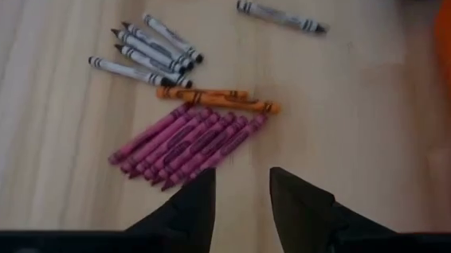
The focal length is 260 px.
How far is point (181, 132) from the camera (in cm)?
22.1
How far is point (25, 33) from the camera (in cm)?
27.6
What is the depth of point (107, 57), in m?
0.258
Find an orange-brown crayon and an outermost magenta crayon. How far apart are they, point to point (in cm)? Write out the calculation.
Orange-brown crayon: pixel (193, 96), depth ≈ 22.5 cm
Outermost magenta crayon: pixel (143, 138), depth ≈ 22.5 cm
Gap across the image ≈ 5.6 cm
Depth gap = 22.5 - 22.5 = 0.0 cm
Straight-line distance = sqrt(gap across the image^2 + depth gap^2) = sqrt(5.6^2 + 0.0^2) = 5.6 cm
